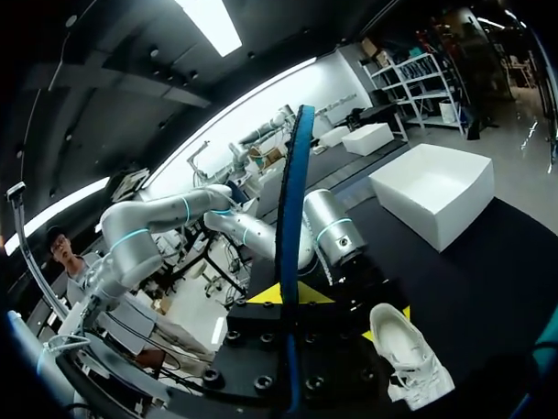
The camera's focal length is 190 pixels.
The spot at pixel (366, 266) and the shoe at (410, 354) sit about 0.2 meters from each other.
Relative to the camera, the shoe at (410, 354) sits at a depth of 0.2 meters.
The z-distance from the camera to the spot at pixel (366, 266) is 0.4 meters.
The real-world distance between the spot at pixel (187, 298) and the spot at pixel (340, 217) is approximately 3.4 meters.
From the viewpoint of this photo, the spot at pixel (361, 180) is 1.2 meters away.
